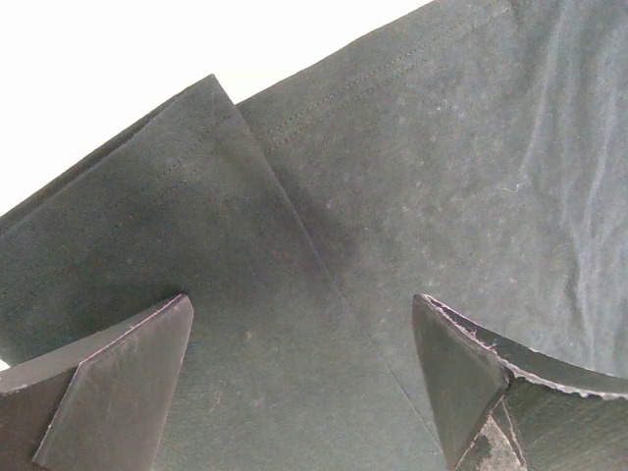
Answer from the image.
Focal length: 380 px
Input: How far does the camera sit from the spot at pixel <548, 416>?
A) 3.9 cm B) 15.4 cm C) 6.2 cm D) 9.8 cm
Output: C
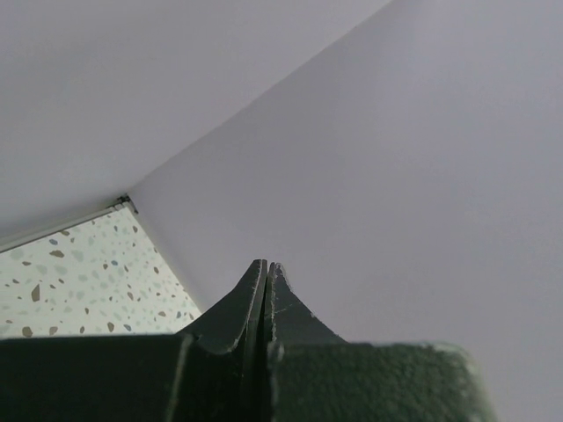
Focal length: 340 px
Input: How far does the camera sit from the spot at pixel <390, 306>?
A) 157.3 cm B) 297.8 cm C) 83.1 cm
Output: C
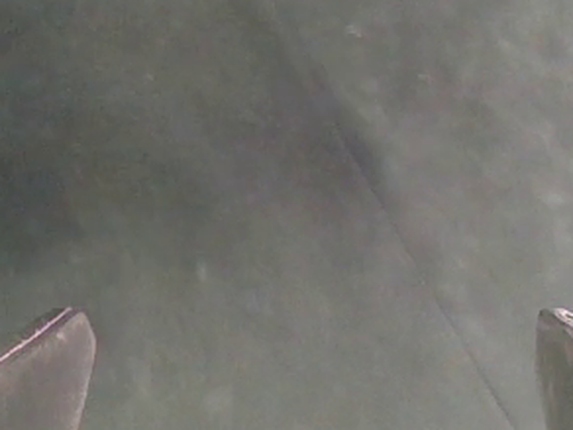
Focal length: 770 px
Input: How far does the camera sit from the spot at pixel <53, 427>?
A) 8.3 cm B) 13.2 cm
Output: B
